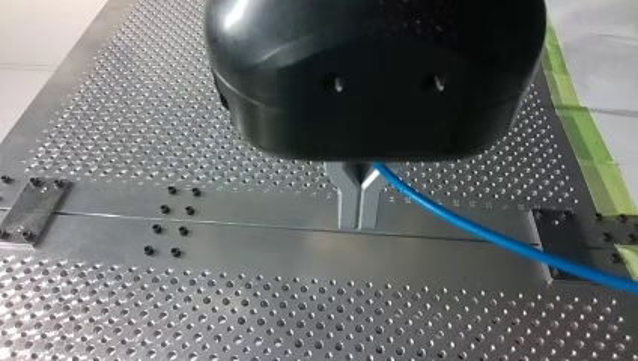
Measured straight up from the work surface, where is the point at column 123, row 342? 0 cm.
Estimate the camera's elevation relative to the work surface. 44 cm.
